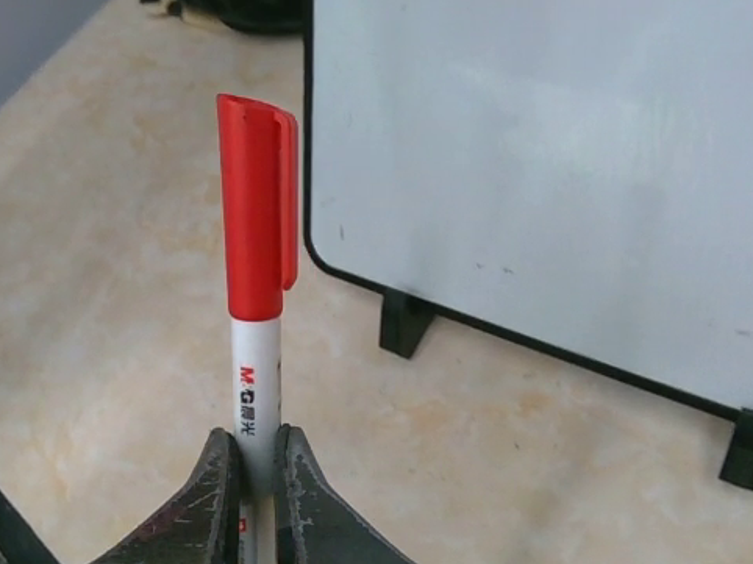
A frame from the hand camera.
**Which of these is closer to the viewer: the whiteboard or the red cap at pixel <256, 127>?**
the red cap

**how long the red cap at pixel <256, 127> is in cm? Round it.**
4 cm

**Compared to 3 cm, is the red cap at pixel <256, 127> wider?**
no

